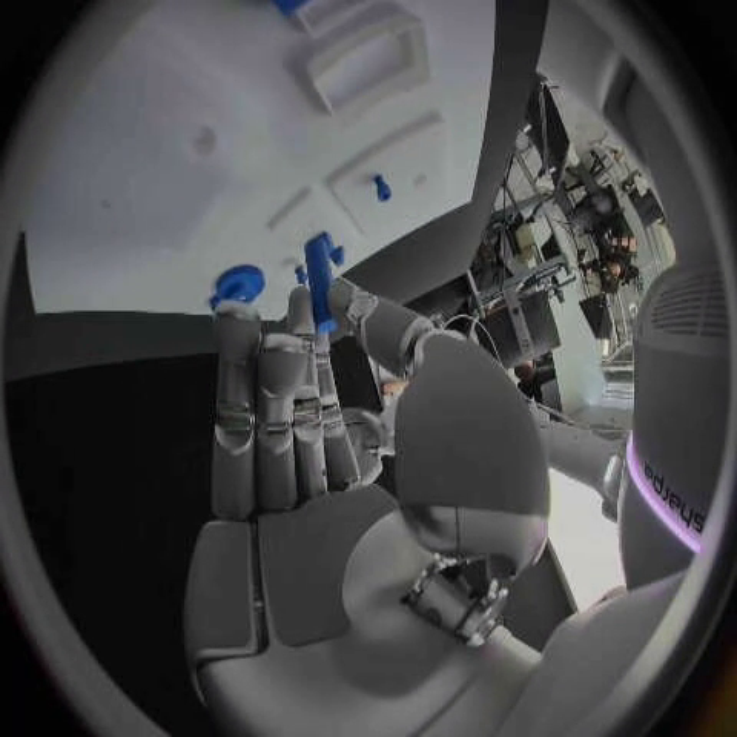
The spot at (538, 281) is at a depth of 40.1 in.
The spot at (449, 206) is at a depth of 10.1 in.
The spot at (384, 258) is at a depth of 14.2 in.
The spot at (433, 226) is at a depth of 12.0 in.
